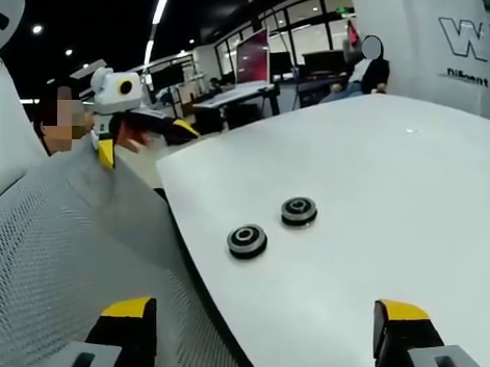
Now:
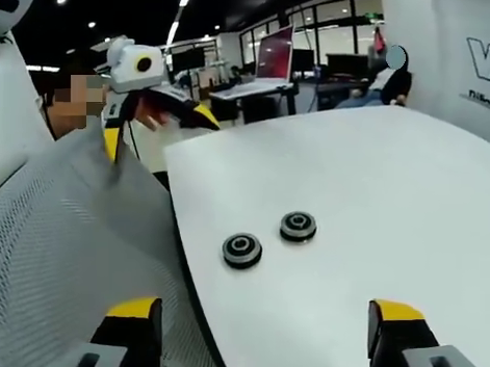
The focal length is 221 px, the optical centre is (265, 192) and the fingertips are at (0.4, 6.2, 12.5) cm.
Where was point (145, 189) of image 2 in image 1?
[140, 198]
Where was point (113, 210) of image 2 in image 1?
[112, 217]
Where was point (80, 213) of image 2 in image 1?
[81, 220]
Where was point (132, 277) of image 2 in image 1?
[135, 278]
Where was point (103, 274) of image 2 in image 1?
[109, 275]
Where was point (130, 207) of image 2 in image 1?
[128, 214]
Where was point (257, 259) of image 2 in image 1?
[262, 247]
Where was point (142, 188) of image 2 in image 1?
[137, 197]
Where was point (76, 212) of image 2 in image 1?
[77, 219]
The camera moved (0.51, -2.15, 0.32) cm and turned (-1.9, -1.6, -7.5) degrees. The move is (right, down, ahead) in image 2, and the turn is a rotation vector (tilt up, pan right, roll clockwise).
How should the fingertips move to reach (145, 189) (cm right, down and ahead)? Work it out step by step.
In image 1: (140, 198)
Lens distortion: too large to triangulate
Estimated depth ~ 30.0 cm
Right of the camera ~ -18.4 cm
Down from the camera ~ -0.4 cm
Offset = (right, down, depth) - fingertips = (-18.4, -0.4, 30.0) - (0.4, 6.2, 12.5) = (-18.8, -6.6, 17.5) cm
Would the fingertips close on that exact spot? no
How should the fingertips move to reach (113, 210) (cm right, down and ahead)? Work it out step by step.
In image 1: (112, 217)
Lens distortion: too large to triangulate
Estimated depth ~ 20.3 cm
Right of the camera ~ -16.9 cm
Down from the camera ~ 2.1 cm
Offset = (right, down, depth) - fingertips = (-16.9, 2.1, 20.3) - (0.4, 6.2, 12.5) = (-17.3, -4.1, 7.8) cm
Would the fingertips close on that exact spot? no
